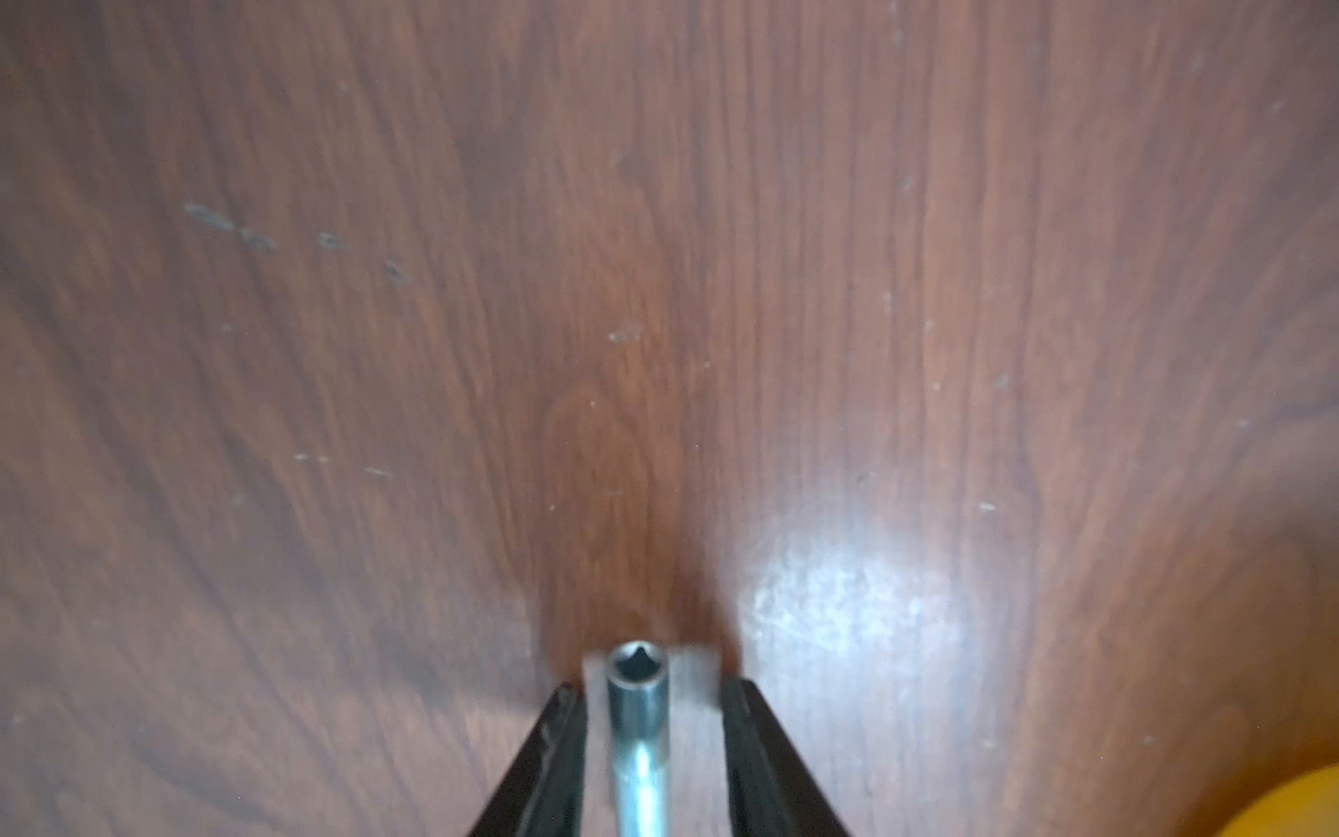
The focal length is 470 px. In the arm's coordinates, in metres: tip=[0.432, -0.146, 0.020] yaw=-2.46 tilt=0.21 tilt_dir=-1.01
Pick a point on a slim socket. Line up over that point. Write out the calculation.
Slim socket: at (637, 696)
Spot straight below the gripper: (663, 687)
Gap right in the image ≈ -0.005 m
Gap up in the image ≈ 0.003 m
Image right, in the arm's axes = (cos(yaw), sin(yaw)) = (cos(-2.46), sin(-2.46)) = (-0.777, -0.630)
Image up, in the arm's axes = (-sin(yaw), cos(yaw)) = (0.630, -0.777)
Move = gap right × image right + gap up × image up = -0.005 × (-0.777, -0.630) + 0.003 × (0.630, -0.777) = (0.006, 0.001) m
Goal = tip + move = (0.432, -0.146) + (0.006, 0.001) = (0.438, -0.145) m
Distance to move = √(0.006² + 0.001²) = 0.006 m
Lined up before moving (within 0.02 m)? 0.006 < 0.02, so yes
